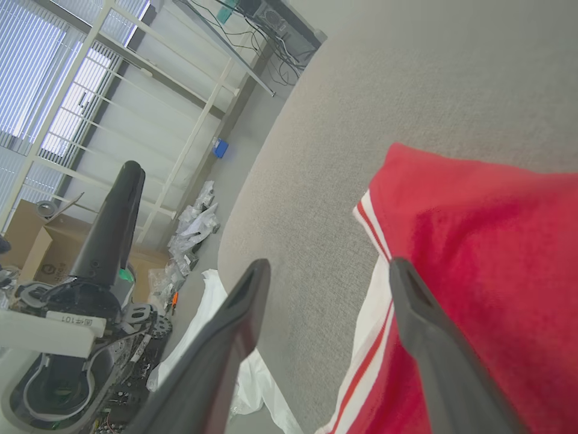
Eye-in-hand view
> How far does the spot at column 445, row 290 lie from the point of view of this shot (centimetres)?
12.2 centimetres.
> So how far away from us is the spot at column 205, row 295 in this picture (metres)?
1.323 metres.
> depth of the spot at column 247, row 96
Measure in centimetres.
218.0 centimetres.
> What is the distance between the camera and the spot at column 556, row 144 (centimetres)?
12.6 centimetres.
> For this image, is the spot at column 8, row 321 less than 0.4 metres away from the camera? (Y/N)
Y.
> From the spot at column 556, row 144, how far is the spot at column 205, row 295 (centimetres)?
134.7 centimetres.
